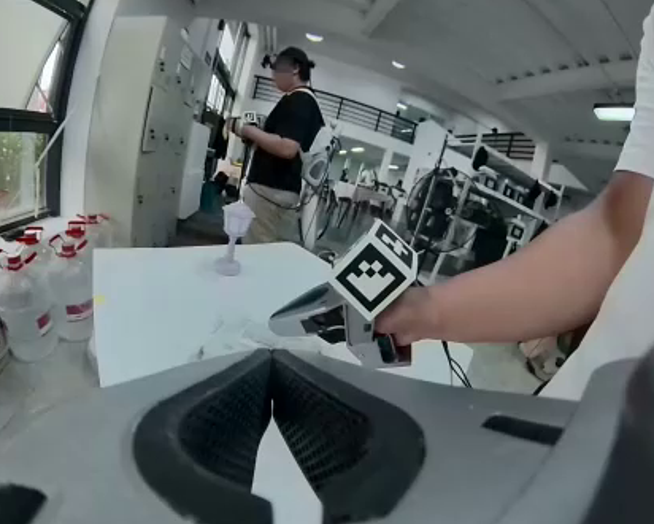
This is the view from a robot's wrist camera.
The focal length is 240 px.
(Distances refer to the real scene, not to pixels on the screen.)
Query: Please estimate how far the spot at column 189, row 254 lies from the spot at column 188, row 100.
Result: Straight line: 1.814m.
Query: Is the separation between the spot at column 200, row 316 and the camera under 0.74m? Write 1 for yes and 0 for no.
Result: 1
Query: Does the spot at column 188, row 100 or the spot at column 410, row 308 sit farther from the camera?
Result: Farther: the spot at column 188, row 100
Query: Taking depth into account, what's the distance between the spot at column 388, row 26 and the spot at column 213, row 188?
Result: Around 2.914m.
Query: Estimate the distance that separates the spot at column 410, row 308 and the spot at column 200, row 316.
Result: Just about 0.350m.
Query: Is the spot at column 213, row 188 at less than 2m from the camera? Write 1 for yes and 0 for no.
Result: 0
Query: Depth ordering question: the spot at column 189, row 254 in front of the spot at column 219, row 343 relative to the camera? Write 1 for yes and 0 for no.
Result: 0
